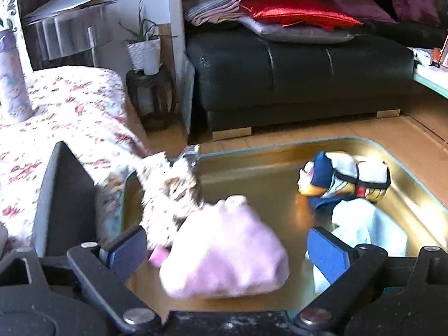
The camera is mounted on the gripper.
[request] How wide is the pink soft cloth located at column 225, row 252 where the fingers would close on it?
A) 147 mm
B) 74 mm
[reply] B
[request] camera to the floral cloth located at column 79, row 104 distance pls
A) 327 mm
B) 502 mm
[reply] B
